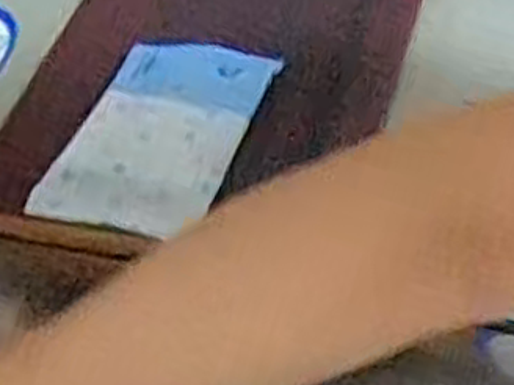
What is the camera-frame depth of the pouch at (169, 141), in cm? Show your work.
Opposite edges: (24, 212), (281, 62)
Real span across the line of sight ≈ 15.1 cm
Span in pixels = √((281 − 24)² + (212 − 62)²) = 298 px
Focal length ≈ 1030 px
Depth = focal length × real span / span in pixels = 1030 × 15.1 / 298 = 52.2 cm
